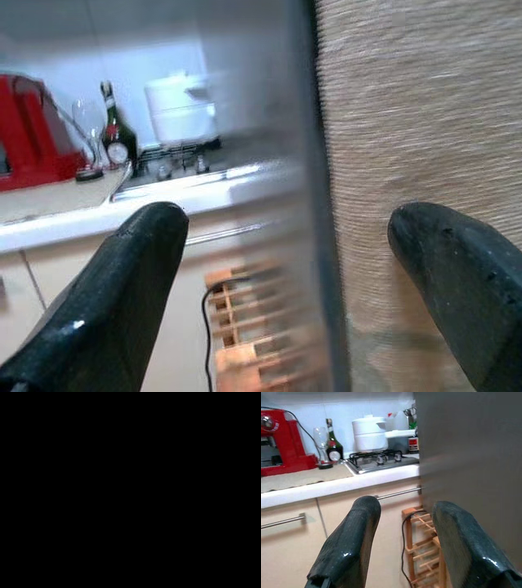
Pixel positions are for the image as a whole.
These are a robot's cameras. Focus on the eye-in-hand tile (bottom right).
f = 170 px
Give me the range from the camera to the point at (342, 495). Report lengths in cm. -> 53cm
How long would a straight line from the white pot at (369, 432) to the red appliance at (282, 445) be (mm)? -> 403mm
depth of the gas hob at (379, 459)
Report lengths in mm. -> 699mm
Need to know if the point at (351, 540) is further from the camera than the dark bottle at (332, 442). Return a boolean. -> false
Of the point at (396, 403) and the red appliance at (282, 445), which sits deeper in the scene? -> the point at (396, 403)
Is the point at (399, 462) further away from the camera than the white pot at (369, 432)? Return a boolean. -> false
